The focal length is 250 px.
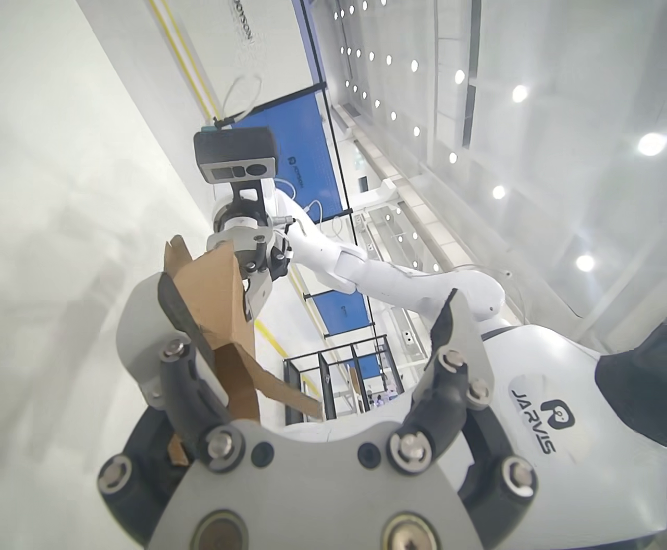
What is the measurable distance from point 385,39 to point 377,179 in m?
2.871

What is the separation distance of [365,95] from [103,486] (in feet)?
26.508

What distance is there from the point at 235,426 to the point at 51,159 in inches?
14.68

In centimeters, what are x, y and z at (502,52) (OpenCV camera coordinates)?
(254.9, -316.3, 315.2)

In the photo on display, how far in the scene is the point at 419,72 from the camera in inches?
181.59

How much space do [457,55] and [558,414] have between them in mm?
5541

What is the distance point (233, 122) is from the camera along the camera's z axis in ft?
8.001

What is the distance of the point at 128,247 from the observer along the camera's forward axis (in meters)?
0.338

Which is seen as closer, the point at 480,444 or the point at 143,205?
the point at 480,444

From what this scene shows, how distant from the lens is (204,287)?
7.12 inches

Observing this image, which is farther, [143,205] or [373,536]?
[143,205]

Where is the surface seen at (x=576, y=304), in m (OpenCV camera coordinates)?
(4.005, 0.385, 3.636)

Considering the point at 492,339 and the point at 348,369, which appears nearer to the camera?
the point at 492,339

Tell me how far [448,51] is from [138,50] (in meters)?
4.715

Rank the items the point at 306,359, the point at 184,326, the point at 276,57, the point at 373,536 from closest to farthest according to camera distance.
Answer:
the point at 373,536
the point at 184,326
the point at 276,57
the point at 306,359

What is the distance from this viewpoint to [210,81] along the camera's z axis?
87.64 inches

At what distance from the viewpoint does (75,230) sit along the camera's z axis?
0.265 metres

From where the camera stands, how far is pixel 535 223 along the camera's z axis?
12.448 ft

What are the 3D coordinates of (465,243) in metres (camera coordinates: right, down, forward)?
(3.101, -0.767, 5.214)

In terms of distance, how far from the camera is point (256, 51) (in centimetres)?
209.1

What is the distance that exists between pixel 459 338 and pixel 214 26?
9.799 ft

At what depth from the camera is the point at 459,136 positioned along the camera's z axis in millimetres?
4452

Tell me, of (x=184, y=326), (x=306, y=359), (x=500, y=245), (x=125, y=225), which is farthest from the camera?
(x=500, y=245)
